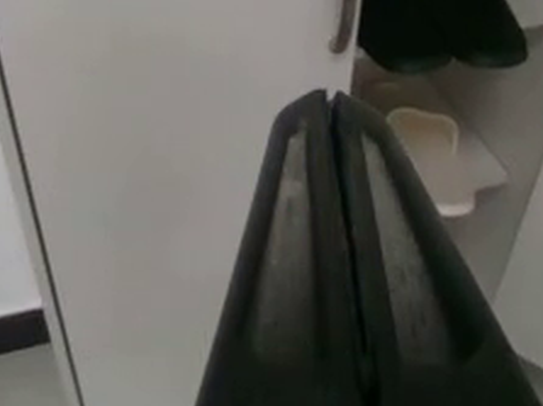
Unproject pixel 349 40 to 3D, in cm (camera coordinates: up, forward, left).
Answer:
(12.9, 62.1, -6.1)

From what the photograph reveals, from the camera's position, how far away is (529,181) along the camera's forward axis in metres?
0.94

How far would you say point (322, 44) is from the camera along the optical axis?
63.0cm

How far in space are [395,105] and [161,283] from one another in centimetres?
43.5

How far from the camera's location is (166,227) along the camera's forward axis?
0.71 metres

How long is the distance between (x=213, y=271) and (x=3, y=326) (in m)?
0.55

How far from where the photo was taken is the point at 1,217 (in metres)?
1.06

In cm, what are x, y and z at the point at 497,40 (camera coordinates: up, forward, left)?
(15.8, 76.1, -21.8)

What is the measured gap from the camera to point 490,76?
3.221 ft

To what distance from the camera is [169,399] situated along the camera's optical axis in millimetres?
910

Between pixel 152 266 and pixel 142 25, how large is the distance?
0.26 meters

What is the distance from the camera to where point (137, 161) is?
641 mm

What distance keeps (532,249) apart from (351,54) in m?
0.45

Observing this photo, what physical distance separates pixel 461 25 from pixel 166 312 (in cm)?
40.4

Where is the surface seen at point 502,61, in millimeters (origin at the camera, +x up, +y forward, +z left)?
(135, 752, -220)

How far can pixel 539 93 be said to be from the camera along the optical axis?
891 mm

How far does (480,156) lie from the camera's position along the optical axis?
1012mm
